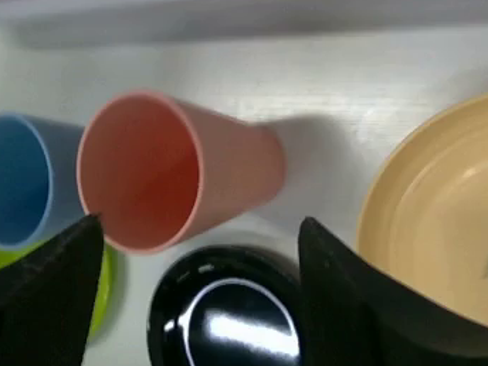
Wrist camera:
- If the image is split into two equal columns numbered 0 and 1 from the right, which holds the salmon-red cup at <168, 168>, column 1 or column 0?
= column 1
- Which side, left or right, should the arm veer to deliberately nudge the blue cup at <13, 179>?
= left
- If air were blown at the blue cup at <13, 179> from the photo's middle outward, which way would the blue cup at <13, 179> be pushed, right or left?
= left
